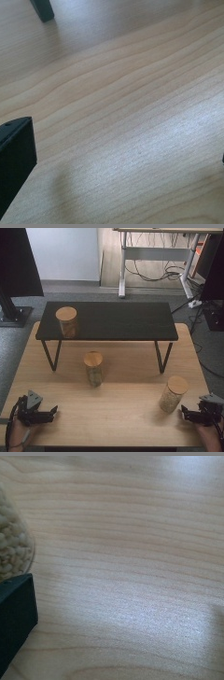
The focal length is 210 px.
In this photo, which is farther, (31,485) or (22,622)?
(31,485)

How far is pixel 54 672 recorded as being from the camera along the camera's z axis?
0.306ft

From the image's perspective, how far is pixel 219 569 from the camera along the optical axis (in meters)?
0.11

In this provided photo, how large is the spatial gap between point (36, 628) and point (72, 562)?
39 millimetres

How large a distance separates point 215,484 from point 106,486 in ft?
0.25

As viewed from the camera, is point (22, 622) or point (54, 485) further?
point (54, 485)

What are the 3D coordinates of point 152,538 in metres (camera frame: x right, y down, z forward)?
(0.024, -0.018, 0.126)

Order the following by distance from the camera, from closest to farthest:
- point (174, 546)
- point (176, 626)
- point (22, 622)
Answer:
point (22, 622) < point (176, 626) < point (174, 546)

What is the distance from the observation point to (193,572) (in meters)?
0.11

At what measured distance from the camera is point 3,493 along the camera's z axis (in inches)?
3.68

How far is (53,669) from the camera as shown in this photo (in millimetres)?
94

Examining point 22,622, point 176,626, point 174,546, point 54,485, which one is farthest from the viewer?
point 54,485

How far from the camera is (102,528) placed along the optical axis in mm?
131

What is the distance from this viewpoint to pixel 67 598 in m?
0.11

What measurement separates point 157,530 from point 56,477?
0.276 ft

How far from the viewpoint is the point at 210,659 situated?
93 millimetres

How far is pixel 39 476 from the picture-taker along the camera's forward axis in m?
0.16

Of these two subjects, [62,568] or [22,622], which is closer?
[22,622]

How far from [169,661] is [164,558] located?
2.11 inches

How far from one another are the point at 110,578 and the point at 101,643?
0.111 ft

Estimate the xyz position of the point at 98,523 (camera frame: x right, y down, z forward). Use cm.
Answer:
(-0.8, -2.8, 13.3)

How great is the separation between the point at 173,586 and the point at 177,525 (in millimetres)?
41

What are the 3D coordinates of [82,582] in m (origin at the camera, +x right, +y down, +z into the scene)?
(-0.016, 0.008, 0.114)
